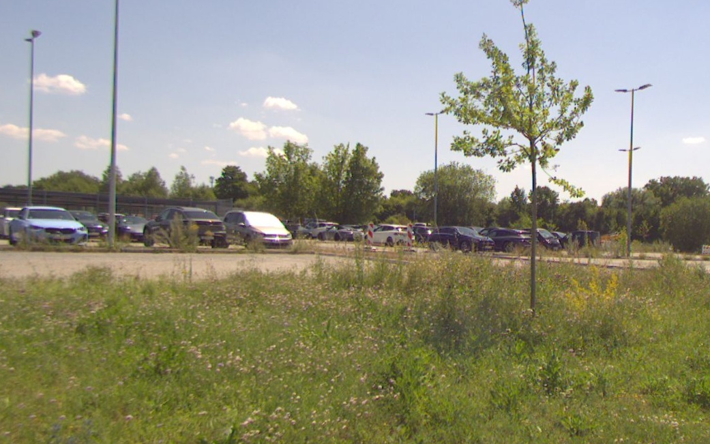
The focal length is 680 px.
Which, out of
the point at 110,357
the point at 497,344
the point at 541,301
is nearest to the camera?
the point at 110,357

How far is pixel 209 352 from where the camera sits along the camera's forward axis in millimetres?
6101

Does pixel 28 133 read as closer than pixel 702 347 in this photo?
No

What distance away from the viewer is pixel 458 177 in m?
76.1

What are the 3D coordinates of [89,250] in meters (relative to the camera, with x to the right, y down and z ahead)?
(-8.40, 0.90, 23.49)

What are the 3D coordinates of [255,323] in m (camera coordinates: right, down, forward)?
(-0.98, 0.99, 7.10)

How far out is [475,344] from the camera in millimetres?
6636

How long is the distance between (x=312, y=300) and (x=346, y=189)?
5737 cm

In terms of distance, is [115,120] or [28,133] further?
[28,133]

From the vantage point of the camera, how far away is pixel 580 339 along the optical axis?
722 centimetres

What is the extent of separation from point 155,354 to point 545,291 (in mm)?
5747

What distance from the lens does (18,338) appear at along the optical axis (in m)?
6.19

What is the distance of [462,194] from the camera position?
73423mm

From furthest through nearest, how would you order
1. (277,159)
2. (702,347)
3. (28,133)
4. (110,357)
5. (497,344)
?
(277,159) → (28,133) → (702,347) → (497,344) → (110,357)

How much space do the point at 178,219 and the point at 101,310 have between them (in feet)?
65.0

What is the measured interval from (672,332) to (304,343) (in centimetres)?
468

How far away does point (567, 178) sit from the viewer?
317 inches

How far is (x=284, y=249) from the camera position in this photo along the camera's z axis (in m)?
27.0

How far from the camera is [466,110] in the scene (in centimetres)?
838

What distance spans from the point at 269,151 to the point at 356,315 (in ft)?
191

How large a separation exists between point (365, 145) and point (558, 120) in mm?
57803

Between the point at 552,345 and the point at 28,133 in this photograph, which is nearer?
the point at 552,345

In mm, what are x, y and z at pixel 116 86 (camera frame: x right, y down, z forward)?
(-7901, -4372, 24668)
